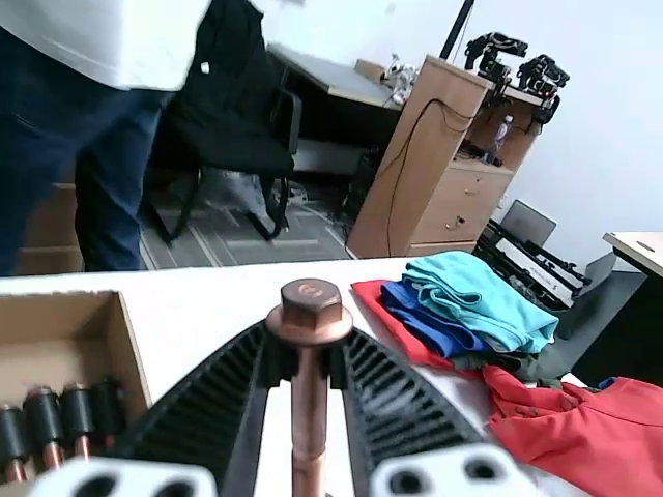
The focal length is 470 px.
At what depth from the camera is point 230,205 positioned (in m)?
2.402

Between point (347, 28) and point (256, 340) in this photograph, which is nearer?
point (256, 340)

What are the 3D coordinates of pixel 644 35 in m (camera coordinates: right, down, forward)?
(1.598, -1.095, 2.377)

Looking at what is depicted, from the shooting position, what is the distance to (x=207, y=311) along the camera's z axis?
49.6cm

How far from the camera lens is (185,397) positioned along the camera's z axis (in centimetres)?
9.5

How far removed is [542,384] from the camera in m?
0.540

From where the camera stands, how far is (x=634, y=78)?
2427 mm

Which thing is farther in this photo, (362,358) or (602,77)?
(602,77)

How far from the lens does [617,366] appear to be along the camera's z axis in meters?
1.570

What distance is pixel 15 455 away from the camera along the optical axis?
29.2 centimetres

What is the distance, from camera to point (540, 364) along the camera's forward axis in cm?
55.5

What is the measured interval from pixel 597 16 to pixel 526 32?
37.6 centimetres

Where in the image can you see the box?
(62, 333)

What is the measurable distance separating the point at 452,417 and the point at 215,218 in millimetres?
2235

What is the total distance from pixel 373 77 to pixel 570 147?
3.937 ft

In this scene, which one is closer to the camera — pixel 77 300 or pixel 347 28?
pixel 77 300

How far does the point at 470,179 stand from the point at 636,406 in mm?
1815

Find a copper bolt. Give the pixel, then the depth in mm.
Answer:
[309,386], 126 mm

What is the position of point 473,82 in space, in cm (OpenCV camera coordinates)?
(57.0, -67.4, 188.5)
